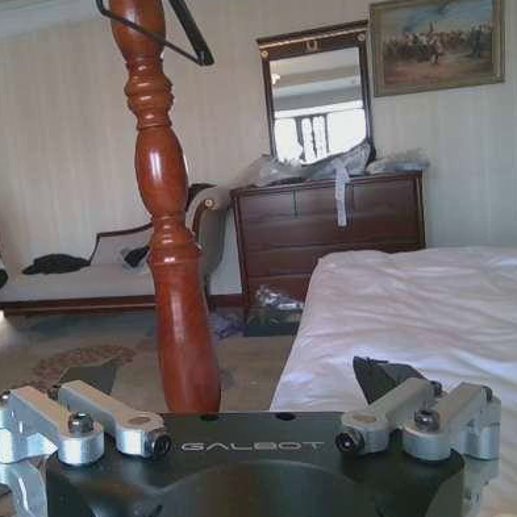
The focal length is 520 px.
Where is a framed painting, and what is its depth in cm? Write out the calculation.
Pixel: (436, 41)
Edges: (373, 47), (502, 33)
Size in the image = sqrt((502 - 373)^2 + (47 - 33)^2) = 130 px
True size: about 80.3 cm
Distance from the camera = focal length * true size / size in the image = 520 * 80.3 / 130 = 321.2 cm
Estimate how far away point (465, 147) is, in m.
3.466
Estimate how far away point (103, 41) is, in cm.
396.7
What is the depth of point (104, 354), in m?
3.078
